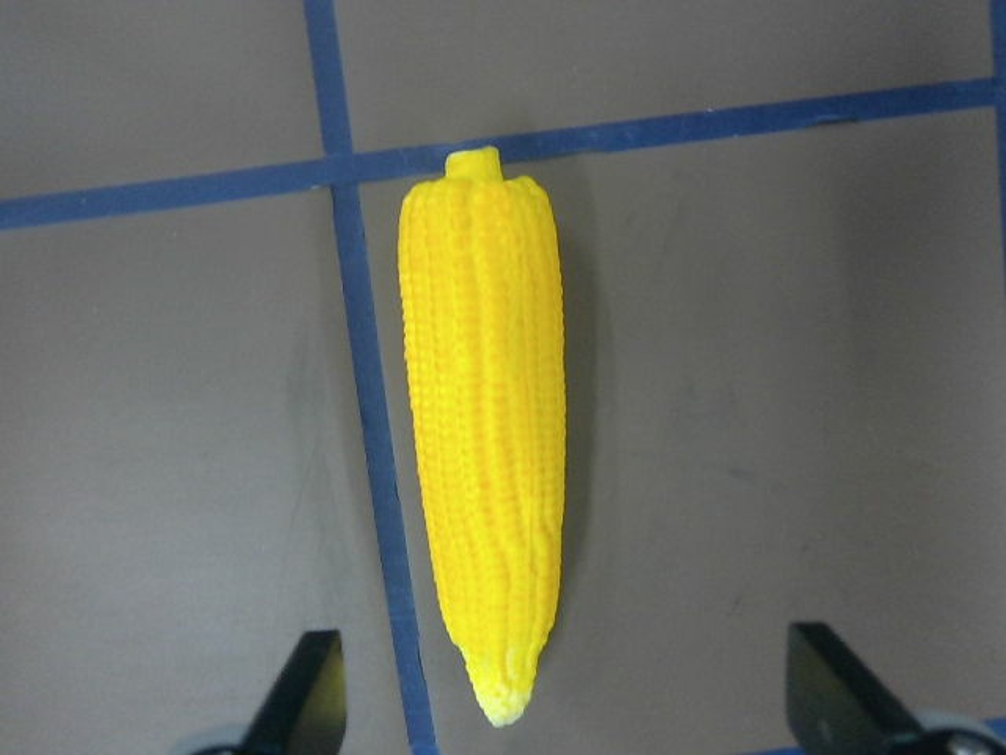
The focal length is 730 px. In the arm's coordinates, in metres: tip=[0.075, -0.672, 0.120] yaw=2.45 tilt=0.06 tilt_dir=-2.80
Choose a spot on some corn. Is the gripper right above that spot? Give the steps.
Corn: at (480, 282)
Spot straight below the gripper: (540, 555)
Error right in the image ~ -0.016 m
Error up in the image ~ 0.084 m
Image right, in the arm's axes = (cos(yaw), sin(yaw)) = (cos(2.45), sin(2.45)) = (-0.770, 0.638)
Image up, in the arm's axes = (-sin(yaw), cos(yaw)) = (-0.638, -0.770)
Move = error right * image right + error up * image up = -0.016 * (-0.770, 0.638) + 0.084 * (-0.638, -0.770) = (-0.041, -0.075) m
New position = tip + move = (0.075, -0.672) + (-0.041, -0.075) = (0.034, -0.747) m
Distance to move = sqrt((-0.041)**2 + (-0.075)**2) = 0.085 m
Lined up (within 0.02 m)? 0.085 >= 0.02, so no
